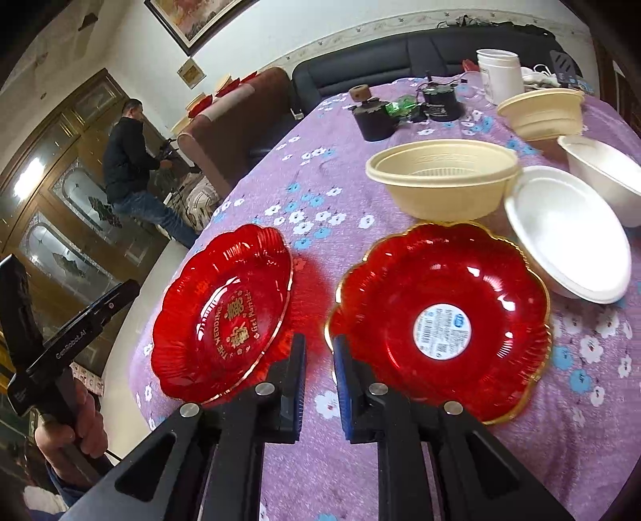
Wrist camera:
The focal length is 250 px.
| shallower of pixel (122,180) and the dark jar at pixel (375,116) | dark jar at pixel (375,116) |
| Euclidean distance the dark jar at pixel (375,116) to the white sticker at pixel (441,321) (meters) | 0.320 |
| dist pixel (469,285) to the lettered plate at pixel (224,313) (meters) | 0.259 |
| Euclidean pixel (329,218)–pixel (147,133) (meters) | 3.446 |
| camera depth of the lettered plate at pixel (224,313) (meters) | 0.280 |
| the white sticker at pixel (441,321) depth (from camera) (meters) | 0.167 |
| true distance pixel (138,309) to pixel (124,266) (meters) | 0.600 |
